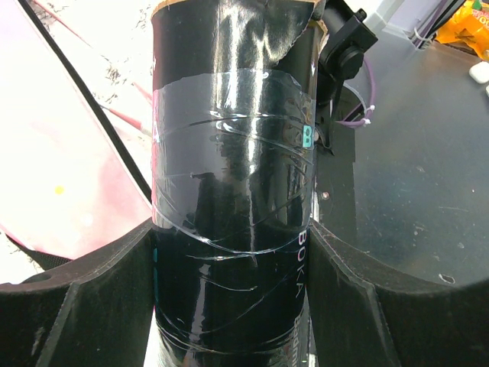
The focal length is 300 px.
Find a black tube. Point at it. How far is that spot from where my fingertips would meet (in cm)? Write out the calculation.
Where the fingertips would meet: pixel (233, 224), depth ~ 14.9 cm
Black tube: pixel (234, 91), depth ~ 9.2 cm
Ahead = object depth - fingertip depth = 9.2 - 14.9 = -5.7 cm
Right of the fingertips ~ 0.3 cm
Down from the fingertips ~ -4.8 cm
Straight-line distance = sqrt(ahead**2 + right**2 + down**2) = sqrt((-5.7)**2 + 0.3**2 + (-4.8)**2) = 7.5 cm
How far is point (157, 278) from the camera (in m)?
0.119
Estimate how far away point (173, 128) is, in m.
0.099
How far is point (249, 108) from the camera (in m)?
0.093
